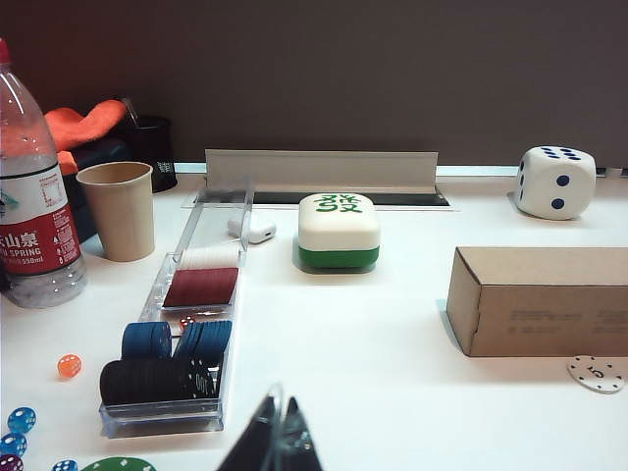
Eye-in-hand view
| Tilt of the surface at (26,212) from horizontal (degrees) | 87 |
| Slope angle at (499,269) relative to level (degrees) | 1 |
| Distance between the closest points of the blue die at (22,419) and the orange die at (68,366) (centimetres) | 3.6 |
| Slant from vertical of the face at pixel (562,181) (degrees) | 3 |
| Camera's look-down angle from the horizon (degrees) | 26 |
